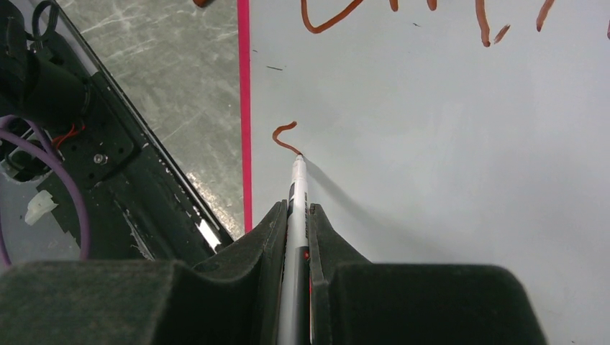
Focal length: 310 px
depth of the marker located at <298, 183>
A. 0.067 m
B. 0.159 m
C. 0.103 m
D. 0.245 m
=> B
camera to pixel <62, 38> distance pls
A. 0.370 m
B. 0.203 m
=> A
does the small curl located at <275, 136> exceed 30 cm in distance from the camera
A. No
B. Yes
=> A
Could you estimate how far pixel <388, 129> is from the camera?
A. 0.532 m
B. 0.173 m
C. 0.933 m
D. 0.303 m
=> B
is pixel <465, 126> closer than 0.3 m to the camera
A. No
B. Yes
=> B
